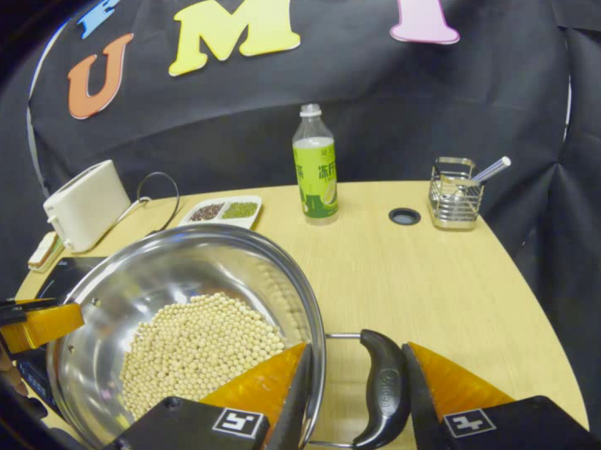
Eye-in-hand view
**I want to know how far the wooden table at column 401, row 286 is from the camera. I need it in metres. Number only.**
0.304

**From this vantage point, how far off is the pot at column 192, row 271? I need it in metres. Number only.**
0.263

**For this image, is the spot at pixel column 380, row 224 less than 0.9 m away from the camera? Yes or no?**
yes

